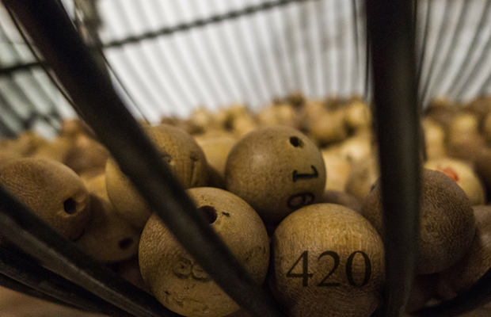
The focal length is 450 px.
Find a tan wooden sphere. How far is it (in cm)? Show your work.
Position in the image: (434, 221)
Edges: (377, 181), (468, 247)
Size in the image = sqrt((468 - 377)**2 + (247 - 181)**2) = 112 px
Real size ~ 2.2 cm
Depth = focal length * real size / size in the image = 450 * 2.2 / 112 = 8.8 cm
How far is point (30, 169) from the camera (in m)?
0.09
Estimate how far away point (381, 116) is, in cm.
5.9
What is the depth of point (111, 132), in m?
0.06
